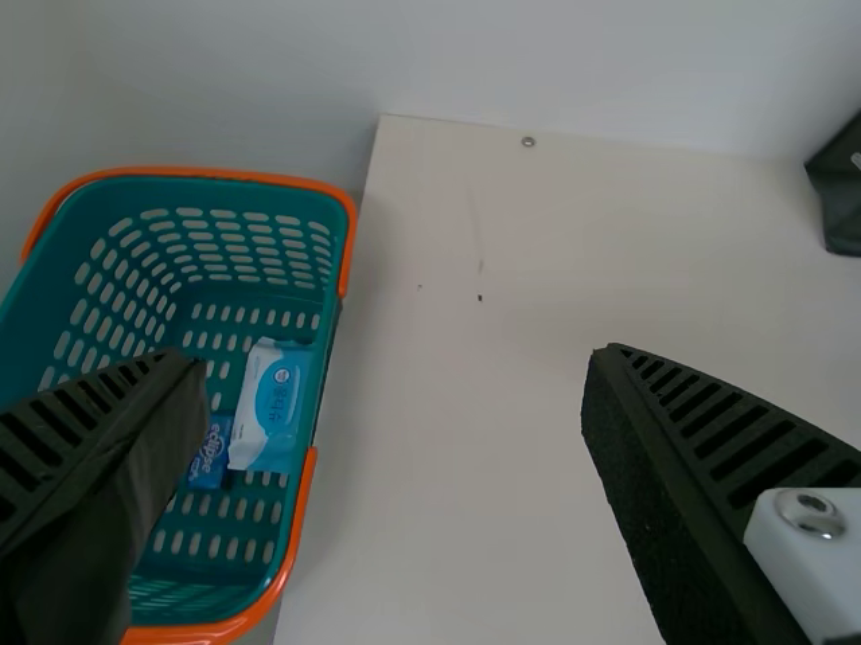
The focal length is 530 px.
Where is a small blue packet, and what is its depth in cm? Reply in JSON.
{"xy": [207, 466], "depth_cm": 53.0}
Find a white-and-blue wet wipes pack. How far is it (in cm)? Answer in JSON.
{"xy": [267, 417], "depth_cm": 52.9}
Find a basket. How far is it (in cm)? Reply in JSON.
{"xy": [205, 262], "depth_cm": 60.3}
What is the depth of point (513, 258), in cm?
51.5
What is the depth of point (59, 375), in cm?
45.7
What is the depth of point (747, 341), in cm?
48.5
